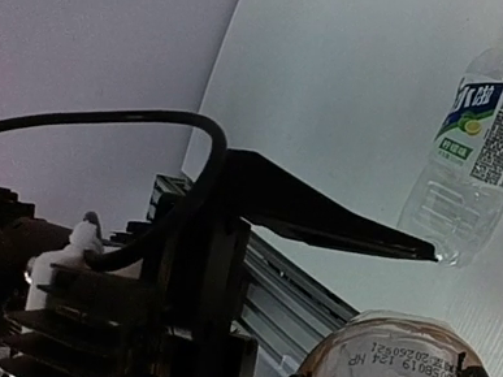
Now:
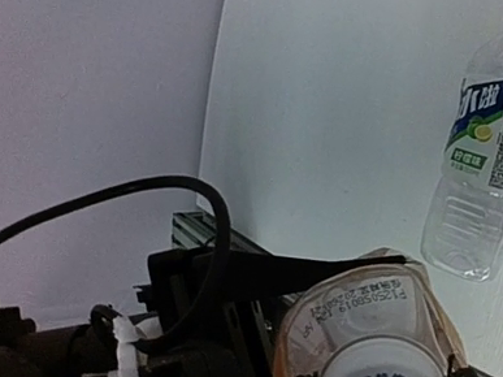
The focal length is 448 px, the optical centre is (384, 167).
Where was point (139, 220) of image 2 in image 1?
[123, 174]
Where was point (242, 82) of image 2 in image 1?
[249, 59]
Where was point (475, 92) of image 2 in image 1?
[471, 90]
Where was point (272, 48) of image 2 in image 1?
[285, 31]
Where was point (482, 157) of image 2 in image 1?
[468, 149]
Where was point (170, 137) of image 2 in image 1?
[169, 100]
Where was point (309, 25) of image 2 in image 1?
[325, 15]
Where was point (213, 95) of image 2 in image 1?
[218, 68]
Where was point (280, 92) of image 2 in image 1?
[284, 73]
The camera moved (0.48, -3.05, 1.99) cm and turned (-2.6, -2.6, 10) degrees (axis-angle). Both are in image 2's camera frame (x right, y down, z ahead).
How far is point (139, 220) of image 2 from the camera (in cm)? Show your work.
In image 1: (123, 174)
Lens distortion: too large to triangulate
Estimated depth ~ 62.5 cm
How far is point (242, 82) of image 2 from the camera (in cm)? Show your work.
In image 1: (249, 59)
Lens distortion: too large to triangulate
Estimated depth ~ 58.8 cm
